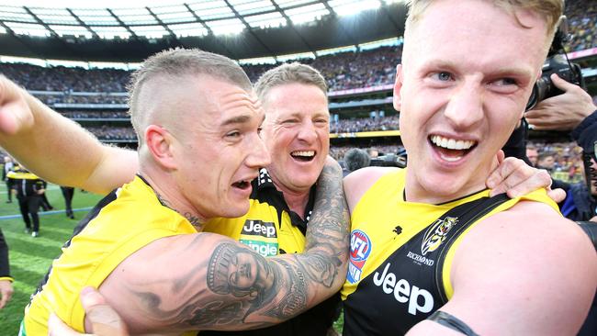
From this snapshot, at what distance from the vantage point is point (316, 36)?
3631cm

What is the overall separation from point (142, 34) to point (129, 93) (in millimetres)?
42275

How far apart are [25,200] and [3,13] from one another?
115 feet

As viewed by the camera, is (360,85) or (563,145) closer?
(563,145)

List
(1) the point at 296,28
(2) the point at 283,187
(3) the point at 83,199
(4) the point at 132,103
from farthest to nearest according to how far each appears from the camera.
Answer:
1. (1) the point at 296,28
2. (3) the point at 83,199
3. (2) the point at 283,187
4. (4) the point at 132,103

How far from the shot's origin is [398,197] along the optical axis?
1867 millimetres

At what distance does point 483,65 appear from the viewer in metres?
1.29

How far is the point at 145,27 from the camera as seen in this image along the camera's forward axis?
118 feet

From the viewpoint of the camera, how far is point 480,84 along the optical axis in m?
1.34

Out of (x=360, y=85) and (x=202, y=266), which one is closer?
(x=202, y=266)

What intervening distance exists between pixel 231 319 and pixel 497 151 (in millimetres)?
1339

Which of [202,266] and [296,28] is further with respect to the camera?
[296,28]

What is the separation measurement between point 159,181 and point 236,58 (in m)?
43.8

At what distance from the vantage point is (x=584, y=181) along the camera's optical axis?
2.96 m

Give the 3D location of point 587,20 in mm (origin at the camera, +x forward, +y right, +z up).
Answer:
(25125, 21119, 10778)

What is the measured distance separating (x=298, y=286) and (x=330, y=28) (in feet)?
120

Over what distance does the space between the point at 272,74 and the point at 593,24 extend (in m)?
32.1

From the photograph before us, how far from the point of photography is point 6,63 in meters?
43.5

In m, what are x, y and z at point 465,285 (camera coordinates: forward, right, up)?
(1.11, 0.54, -0.38)

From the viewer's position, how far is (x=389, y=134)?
32.4m

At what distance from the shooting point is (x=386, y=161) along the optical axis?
6.01 m

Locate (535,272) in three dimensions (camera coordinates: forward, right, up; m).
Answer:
(1.01, 0.70, -0.31)

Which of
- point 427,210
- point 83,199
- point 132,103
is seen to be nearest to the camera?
point 427,210
